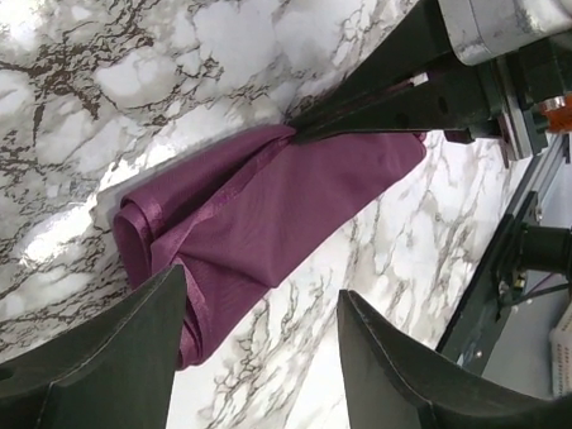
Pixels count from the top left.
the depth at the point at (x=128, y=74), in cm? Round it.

Looks like 21 centimetres.

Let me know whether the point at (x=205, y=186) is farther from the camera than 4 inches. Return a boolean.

true

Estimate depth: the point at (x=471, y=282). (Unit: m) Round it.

Maybe 0.59 metres.

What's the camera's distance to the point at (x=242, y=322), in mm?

Depth: 273 millimetres.

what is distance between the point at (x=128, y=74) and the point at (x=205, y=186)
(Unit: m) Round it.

The distance is about 0.06 metres.

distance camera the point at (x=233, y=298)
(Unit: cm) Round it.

24 centimetres from the camera.

